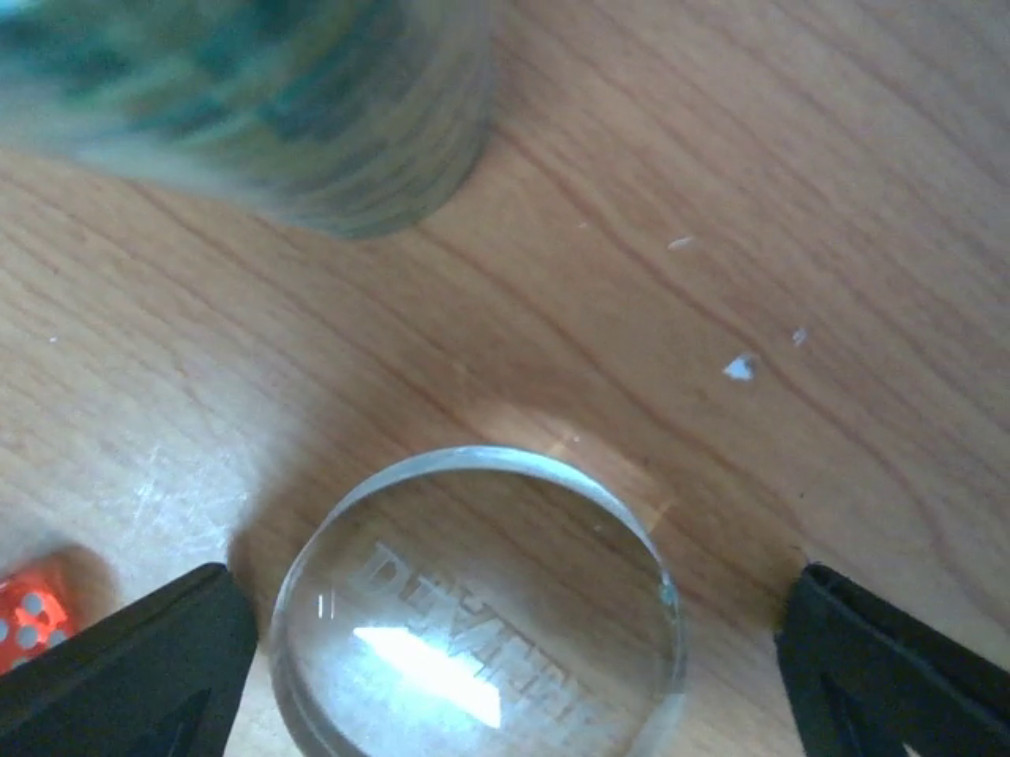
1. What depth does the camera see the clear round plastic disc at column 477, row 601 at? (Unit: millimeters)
97 millimetres
